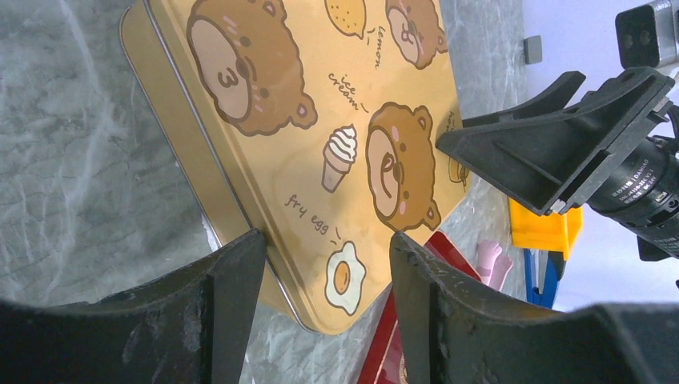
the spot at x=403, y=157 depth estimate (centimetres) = 21.3
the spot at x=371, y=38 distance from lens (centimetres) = 19.1
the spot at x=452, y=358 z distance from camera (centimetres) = 6.8
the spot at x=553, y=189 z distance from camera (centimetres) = 22.3
